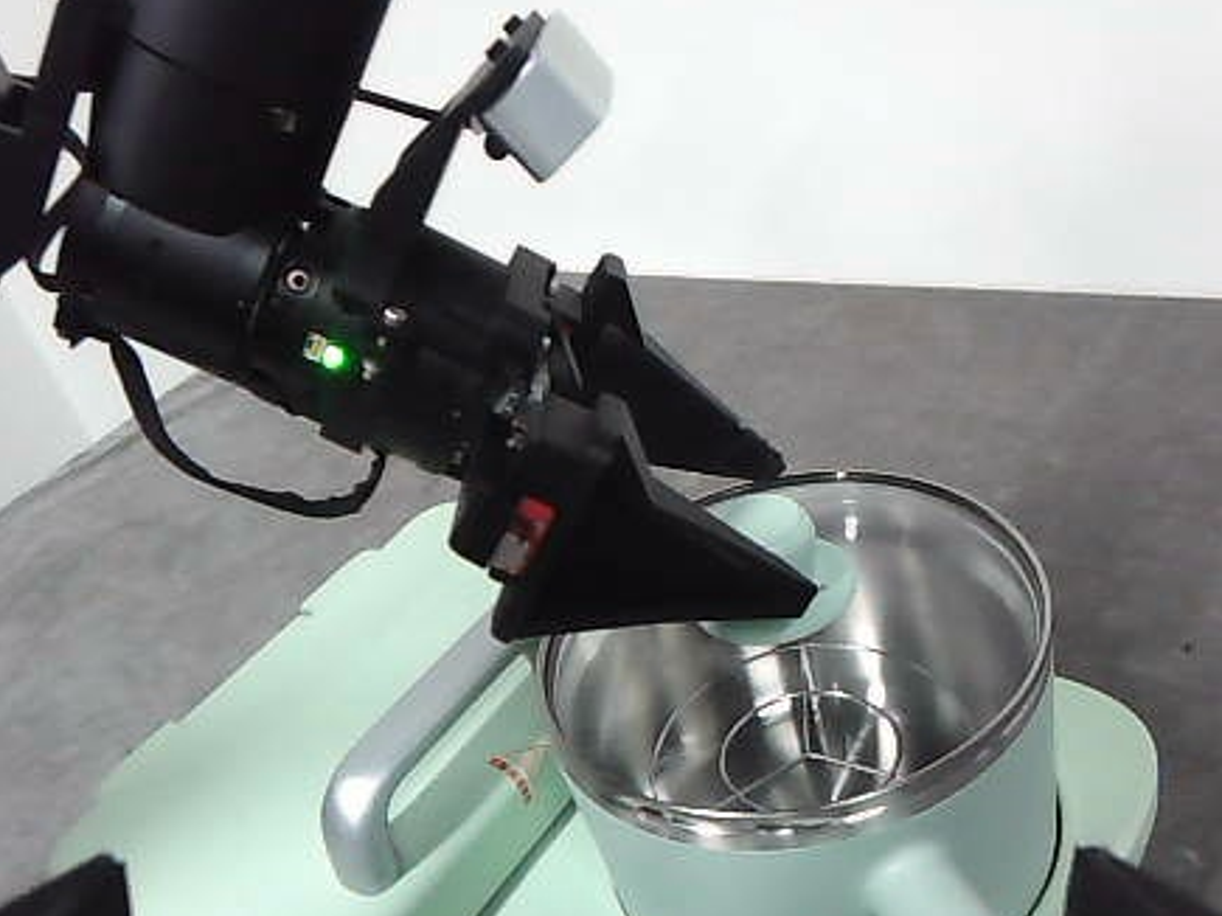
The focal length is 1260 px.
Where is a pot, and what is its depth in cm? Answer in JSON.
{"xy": [883, 838], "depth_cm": 33.7}
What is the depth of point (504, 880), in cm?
45.4
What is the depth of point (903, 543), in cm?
41.4
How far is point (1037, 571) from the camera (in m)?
0.375
